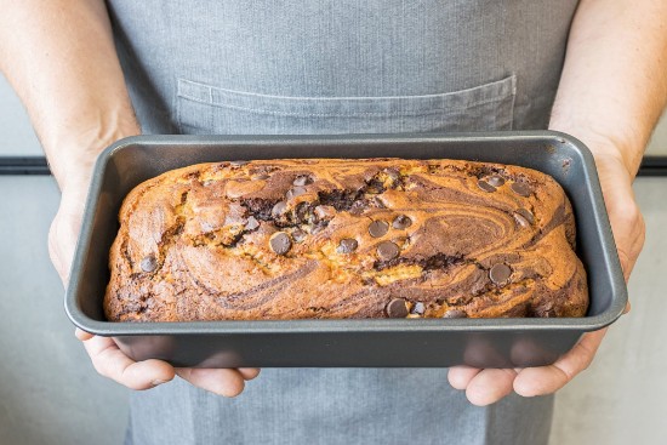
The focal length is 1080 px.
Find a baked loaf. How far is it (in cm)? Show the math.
Pixel: (345, 243)
Edges: (112, 250), (574, 239)
Apparent size = √((574 − 112)² + (250 − 239)²) = 462 px
Actual size ≈ 24.8 cm
Distance = focal length × actual size / apparent size = 1080 × 24.8 / 462 = 58.0 cm
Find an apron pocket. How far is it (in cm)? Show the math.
Pixel: (342, 112)
Edges: (177, 112), (512, 109)
Apparent size = √((512 − 177)² + (112 − 109)²) = 335 px
Actual size ≈ 21.1 cm
Distance = focal length × actual size / apparent size = 1080 × 21.1 / 335 = 68.0 cm
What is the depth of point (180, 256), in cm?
58.1
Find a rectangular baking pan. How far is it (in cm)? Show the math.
Pixel: (347, 335)
Edges: (75, 257), (619, 267)
Apparent size = √((619 − 75)² + (267 − 257)²) = 544 px
Actual size ≈ 28.6 cm
Distance = focal length × actual size / apparent size = 1080 × 28.6 / 544 = 56.8 cm
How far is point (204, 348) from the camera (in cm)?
55.8
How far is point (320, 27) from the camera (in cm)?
64.9
